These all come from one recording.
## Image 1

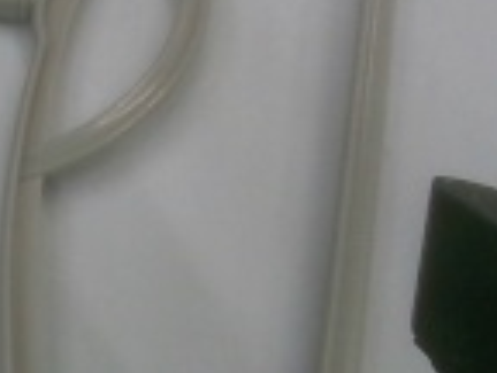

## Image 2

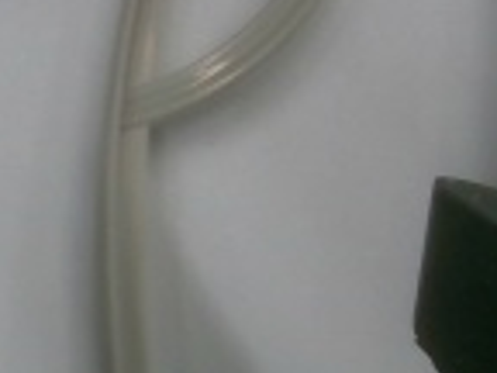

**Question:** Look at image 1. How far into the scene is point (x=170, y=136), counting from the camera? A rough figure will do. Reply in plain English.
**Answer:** 22 centimeters.

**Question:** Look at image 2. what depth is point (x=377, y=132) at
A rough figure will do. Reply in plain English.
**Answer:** I'd say 18 centimeters.

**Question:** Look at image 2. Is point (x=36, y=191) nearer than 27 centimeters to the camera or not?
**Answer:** Yes.

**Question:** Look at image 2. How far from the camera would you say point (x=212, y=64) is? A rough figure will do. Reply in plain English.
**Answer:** Its depth is about 18 centimeters.

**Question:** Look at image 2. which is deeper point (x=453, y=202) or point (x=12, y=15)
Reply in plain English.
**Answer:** Point (x=12, y=15), it's more distant.

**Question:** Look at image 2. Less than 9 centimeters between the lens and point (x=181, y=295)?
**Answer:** No.

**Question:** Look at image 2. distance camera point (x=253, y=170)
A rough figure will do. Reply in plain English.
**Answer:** It's about 17 centimeters away.

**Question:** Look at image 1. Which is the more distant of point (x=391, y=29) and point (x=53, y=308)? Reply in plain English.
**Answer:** Point (x=391, y=29) sits farther back.

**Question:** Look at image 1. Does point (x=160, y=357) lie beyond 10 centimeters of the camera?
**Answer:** Yes.

